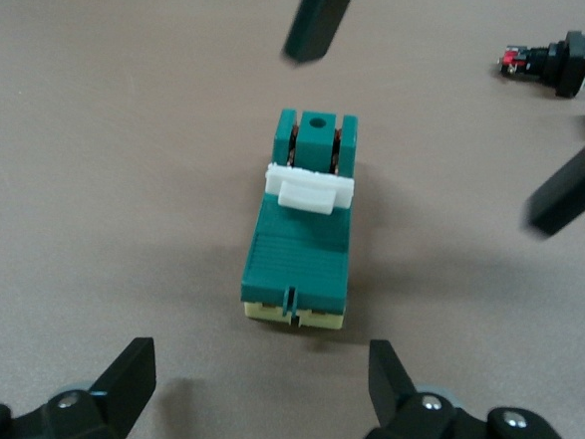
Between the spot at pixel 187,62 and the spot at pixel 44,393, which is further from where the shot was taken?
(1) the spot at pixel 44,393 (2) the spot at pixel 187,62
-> (2)
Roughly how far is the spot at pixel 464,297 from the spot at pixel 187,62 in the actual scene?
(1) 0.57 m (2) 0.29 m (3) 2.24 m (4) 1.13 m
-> (2)
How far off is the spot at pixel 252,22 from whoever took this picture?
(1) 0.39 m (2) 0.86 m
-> (1)
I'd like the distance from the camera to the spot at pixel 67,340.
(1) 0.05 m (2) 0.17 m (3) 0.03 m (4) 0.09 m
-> (2)
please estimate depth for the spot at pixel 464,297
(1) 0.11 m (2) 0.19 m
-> (2)
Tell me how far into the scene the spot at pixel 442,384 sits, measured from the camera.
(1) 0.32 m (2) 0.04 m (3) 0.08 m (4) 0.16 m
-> (4)
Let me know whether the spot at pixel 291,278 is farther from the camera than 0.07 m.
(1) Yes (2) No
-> (1)
